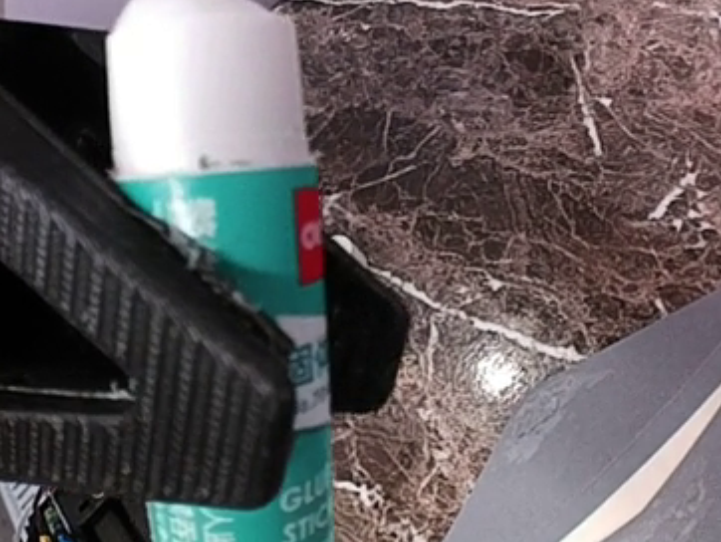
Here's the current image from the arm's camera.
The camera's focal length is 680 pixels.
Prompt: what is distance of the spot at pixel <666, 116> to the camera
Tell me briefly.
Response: Somewhere near 38.1 centimeters.

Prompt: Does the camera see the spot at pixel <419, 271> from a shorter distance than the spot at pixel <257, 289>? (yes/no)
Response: no

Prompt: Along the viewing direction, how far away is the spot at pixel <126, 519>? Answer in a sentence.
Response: The depth is 40.6 centimeters.

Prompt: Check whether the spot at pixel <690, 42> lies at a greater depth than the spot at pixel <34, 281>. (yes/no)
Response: yes

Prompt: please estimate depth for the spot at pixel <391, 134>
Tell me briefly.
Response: Around 47.0 centimeters.

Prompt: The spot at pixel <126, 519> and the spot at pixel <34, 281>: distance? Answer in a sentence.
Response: It's about 39.9 centimeters.

